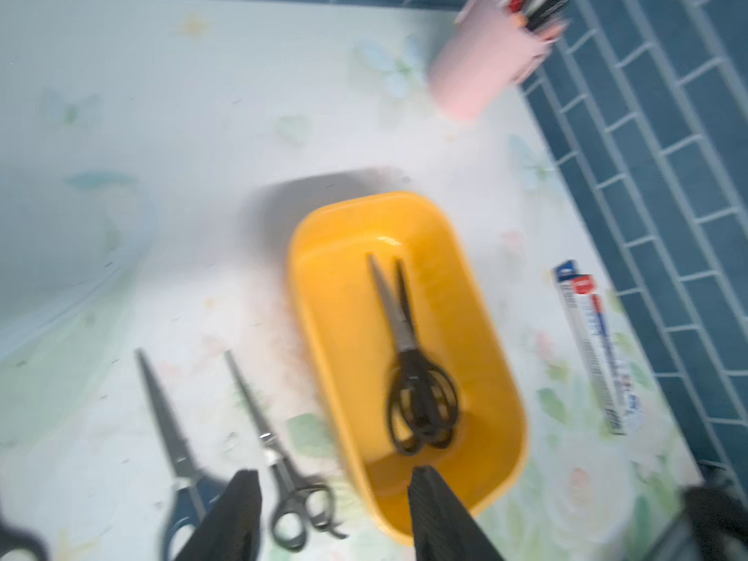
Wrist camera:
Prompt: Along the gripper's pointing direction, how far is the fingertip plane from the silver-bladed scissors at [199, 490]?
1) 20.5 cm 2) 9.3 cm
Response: 2

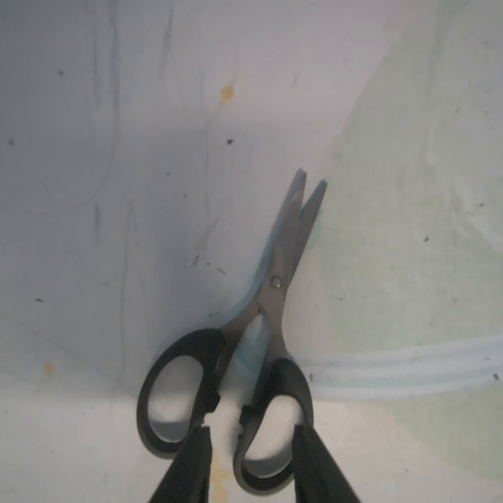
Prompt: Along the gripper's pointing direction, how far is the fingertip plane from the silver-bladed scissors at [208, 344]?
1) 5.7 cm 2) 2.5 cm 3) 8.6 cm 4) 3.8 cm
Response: 2

